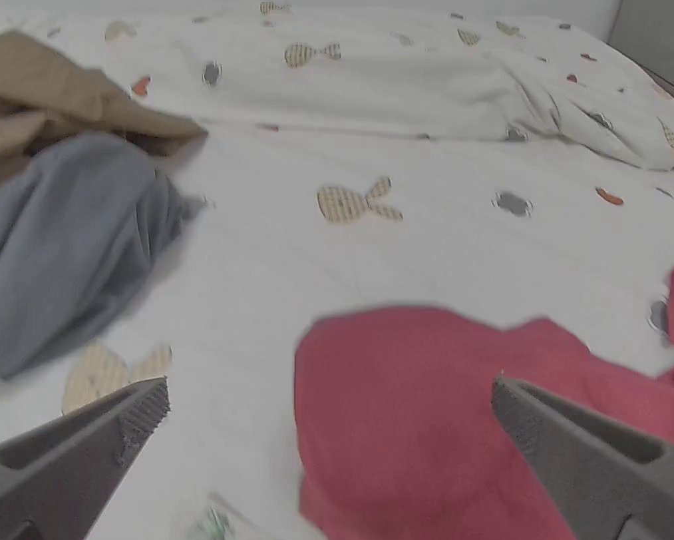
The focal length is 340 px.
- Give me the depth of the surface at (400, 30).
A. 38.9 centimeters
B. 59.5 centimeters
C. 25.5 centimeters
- B
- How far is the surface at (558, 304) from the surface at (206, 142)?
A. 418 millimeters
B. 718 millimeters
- A
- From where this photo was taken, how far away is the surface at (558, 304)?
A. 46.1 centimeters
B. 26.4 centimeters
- B
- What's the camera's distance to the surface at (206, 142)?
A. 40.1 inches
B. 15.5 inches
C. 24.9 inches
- B
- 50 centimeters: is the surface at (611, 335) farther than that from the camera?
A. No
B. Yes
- A
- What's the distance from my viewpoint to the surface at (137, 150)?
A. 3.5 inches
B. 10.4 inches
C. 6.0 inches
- B
